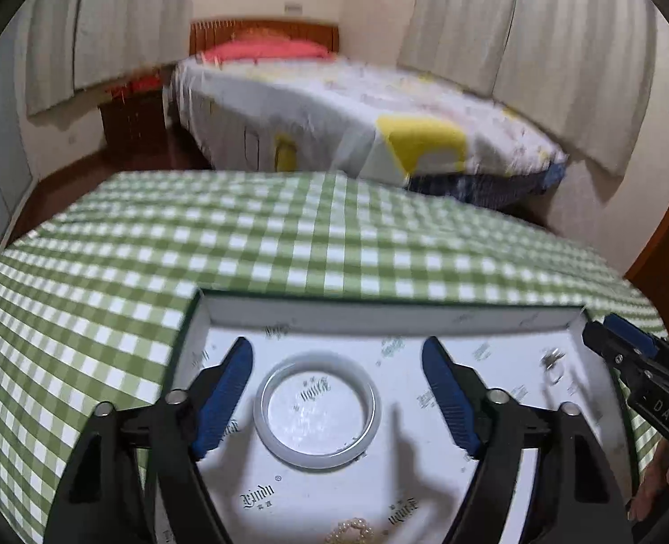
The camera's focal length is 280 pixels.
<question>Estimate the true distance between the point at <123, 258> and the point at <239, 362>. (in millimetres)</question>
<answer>197 mm.</answer>
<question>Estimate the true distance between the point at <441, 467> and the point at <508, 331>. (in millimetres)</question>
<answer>125 mm.</answer>
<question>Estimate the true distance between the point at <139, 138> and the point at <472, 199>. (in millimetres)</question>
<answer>1950 mm.</answer>
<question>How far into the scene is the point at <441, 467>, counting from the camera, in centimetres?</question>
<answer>12.3 cm.</answer>
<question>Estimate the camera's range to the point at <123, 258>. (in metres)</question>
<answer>0.202 m.</answer>
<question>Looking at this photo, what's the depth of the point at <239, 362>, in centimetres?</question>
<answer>9.8 cm.</answer>
